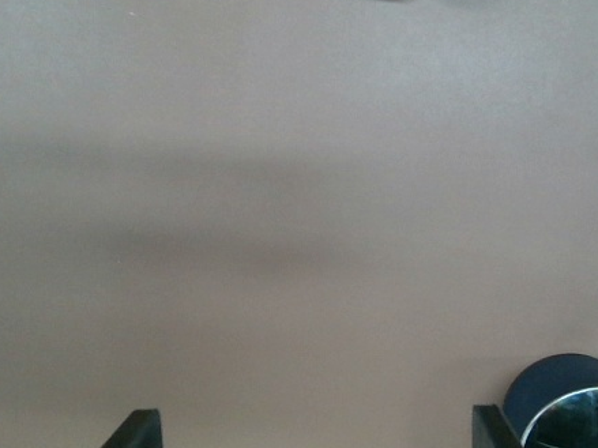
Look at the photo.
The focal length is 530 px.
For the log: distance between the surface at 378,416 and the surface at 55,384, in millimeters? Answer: Approximately 408 millimeters.
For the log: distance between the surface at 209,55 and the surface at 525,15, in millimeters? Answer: Approximately 337 millimeters.
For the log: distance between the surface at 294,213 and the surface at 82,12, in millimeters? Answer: Approximately 309 millimeters.
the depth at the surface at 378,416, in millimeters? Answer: Approximately 657 millimeters.
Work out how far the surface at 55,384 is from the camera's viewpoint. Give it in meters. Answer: Looks like 0.695 meters.
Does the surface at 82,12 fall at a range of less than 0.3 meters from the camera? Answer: Nope.
